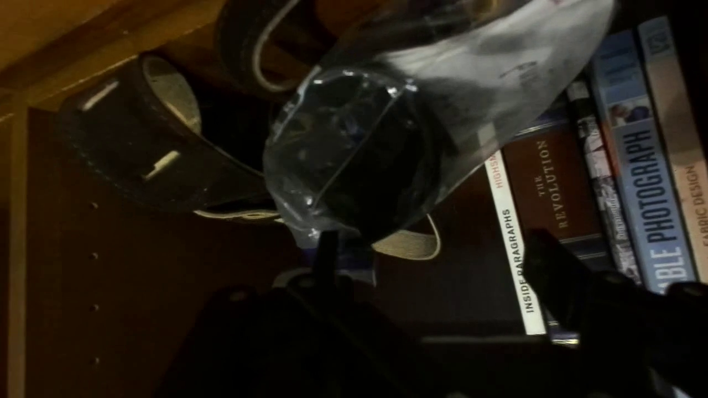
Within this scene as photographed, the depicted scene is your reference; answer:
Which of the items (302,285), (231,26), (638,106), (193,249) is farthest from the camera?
(193,249)

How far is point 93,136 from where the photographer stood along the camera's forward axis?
0.197 meters

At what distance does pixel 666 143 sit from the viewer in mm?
194

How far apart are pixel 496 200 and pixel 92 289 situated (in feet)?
0.855

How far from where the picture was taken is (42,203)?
24.1 cm

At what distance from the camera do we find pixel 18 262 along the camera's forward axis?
22.9 cm

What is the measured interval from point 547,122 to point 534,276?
0.128 meters

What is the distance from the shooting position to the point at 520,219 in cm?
25.2

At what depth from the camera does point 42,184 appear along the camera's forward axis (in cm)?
24.3

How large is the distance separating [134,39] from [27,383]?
19.1 centimetres

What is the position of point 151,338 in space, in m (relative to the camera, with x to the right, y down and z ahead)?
(-0.143, 0.095, 0.282)

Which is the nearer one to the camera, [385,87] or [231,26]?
[385,87]

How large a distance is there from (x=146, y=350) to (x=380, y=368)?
10.15 inches

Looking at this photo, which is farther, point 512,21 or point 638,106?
point 638,106

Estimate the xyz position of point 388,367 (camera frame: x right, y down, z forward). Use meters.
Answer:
(0.006, 0.032, 0.078)

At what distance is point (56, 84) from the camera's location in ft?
0.770

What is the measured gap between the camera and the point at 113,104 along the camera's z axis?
0.193 m
